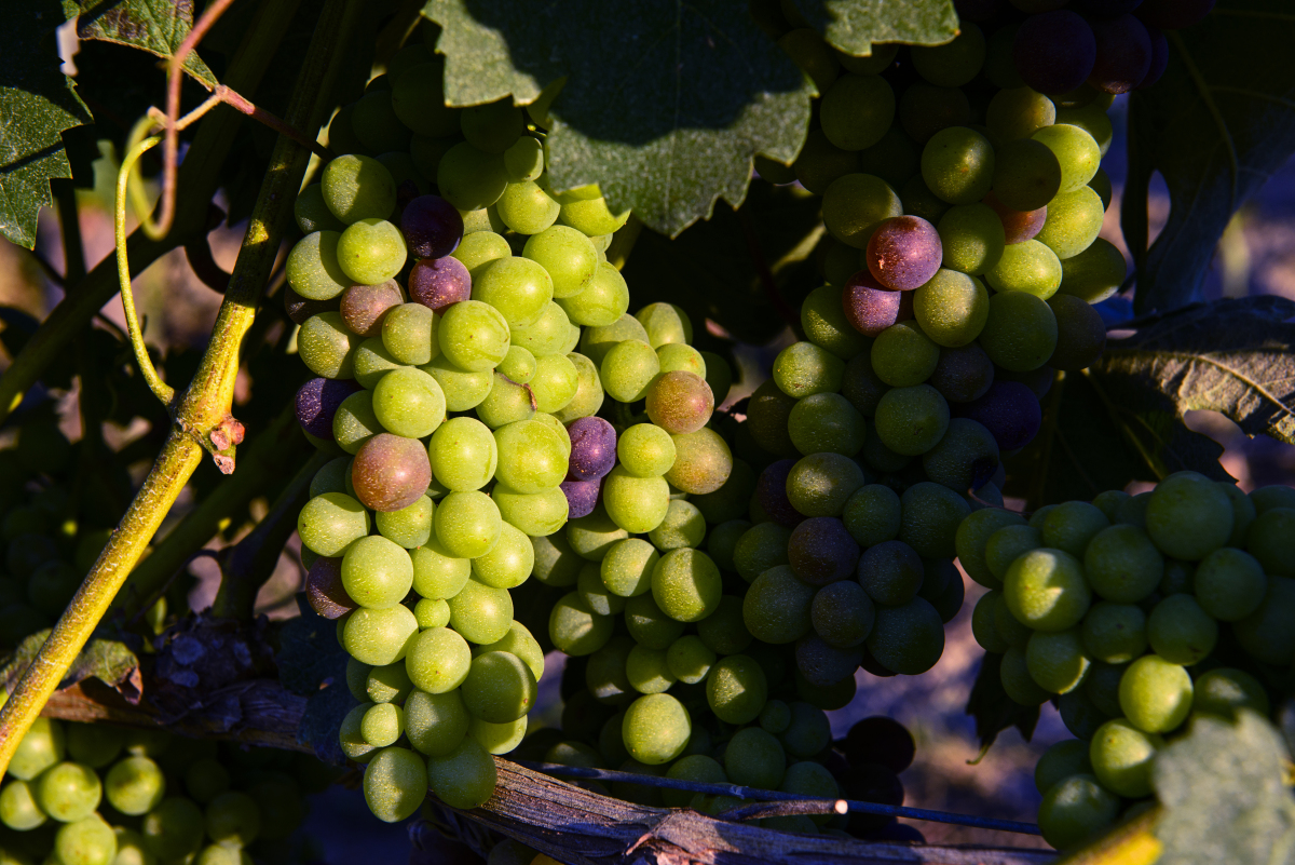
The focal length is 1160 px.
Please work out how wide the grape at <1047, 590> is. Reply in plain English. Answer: roughly 1.1 cm
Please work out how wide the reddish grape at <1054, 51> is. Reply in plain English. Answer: roughly 1.3 cm
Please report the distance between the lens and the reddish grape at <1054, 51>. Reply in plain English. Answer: 18.3 cm or so.
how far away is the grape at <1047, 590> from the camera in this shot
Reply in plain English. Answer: The grape at <1047, 590> sits about 16.1 cm away.
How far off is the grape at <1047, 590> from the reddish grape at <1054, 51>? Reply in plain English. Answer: Roughly 8.6 cm in a straight line.
